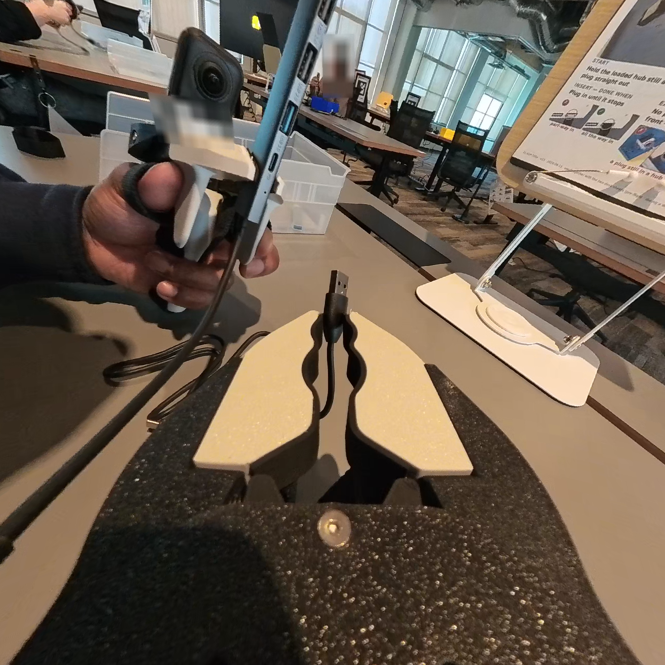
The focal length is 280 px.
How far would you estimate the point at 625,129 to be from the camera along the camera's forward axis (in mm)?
300

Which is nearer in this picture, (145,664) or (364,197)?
(145,664)

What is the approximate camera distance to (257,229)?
179 millimetres

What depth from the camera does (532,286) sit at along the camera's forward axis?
2700 millimetres

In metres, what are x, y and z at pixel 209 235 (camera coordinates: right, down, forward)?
(-0.084, -0.066, 0.191)

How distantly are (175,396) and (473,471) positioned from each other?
7.64 inches

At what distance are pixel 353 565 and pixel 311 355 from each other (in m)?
0.062

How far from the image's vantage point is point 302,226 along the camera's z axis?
433 mm

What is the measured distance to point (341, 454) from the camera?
0.196 meters

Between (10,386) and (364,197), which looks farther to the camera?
(364,197)

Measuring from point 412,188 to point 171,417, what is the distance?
528.6 centimetres

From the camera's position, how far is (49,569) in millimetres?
124

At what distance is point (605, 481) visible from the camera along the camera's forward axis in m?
0.234

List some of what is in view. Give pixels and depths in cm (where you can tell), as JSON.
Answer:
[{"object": "black USB-A plug", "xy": [338, 291], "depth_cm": 14.4}, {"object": "clear plastic bin", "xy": [309, 187]}, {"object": "instruction board", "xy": [593, 90], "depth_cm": 31.7}, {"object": "grey table", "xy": [539, 450], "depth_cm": 24.2}]

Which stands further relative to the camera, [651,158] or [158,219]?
[651,158]

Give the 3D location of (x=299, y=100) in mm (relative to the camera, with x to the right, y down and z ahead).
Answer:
(-15, -104, 125)

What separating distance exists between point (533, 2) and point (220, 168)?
25.438 ft

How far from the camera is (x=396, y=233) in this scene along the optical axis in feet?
1.794
